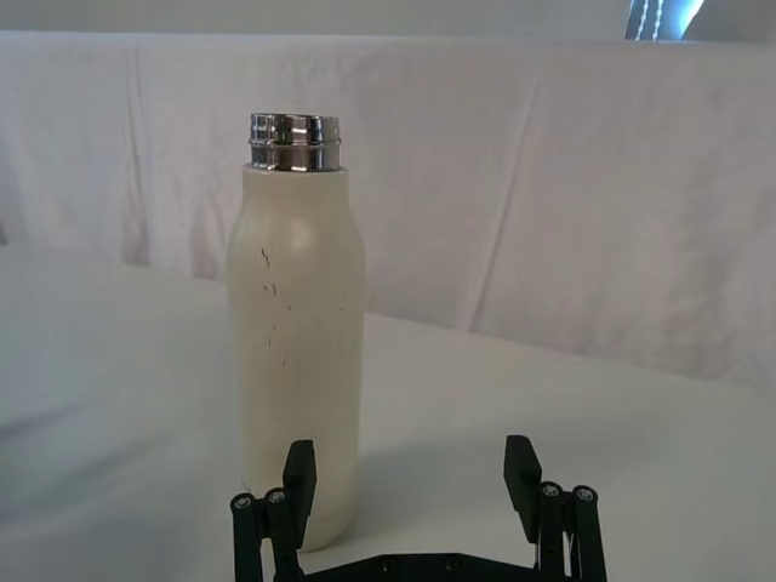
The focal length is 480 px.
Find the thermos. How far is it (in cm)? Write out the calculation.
Pixel: (296, 352)
Edge pixels: (234, 332), (361, 332)
Size in the image = 361 - 234 = 127 px
True size: about 5.9 cm
Depth = focal length * true size / size in the image = 480 * 5.9 / 127 = 22.3 cm
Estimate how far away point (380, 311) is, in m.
0.62
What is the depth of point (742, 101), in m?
0.43
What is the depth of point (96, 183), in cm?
72.8
